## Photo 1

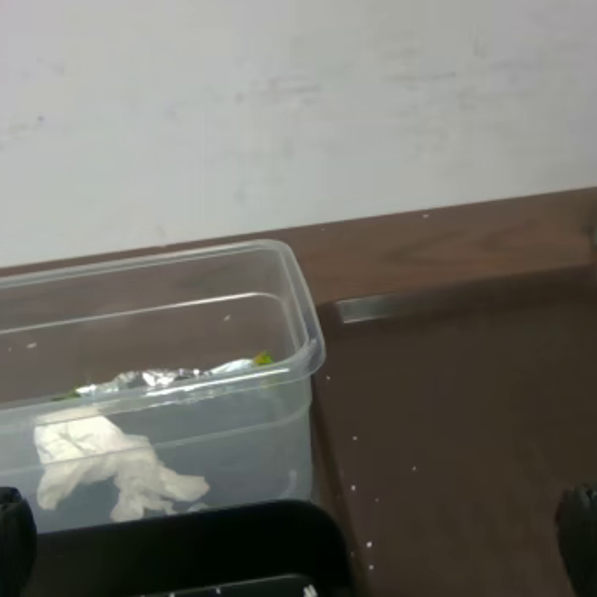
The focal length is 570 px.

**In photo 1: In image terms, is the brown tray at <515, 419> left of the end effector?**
No.

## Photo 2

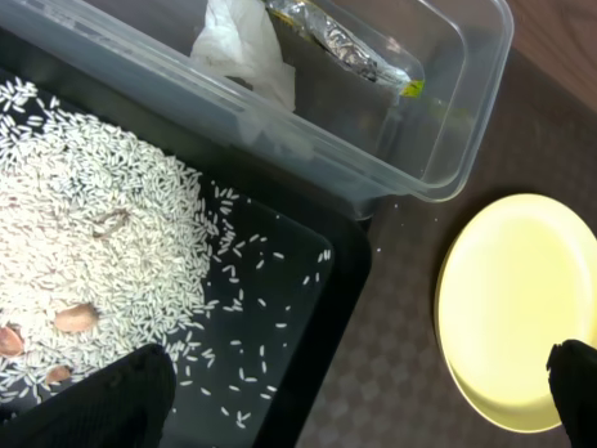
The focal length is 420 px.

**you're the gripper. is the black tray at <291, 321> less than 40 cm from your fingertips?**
Yes.

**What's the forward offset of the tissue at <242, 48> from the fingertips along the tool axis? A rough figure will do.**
Approx. 20 cm.

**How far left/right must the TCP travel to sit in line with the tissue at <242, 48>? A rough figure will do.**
Left 7 cm.

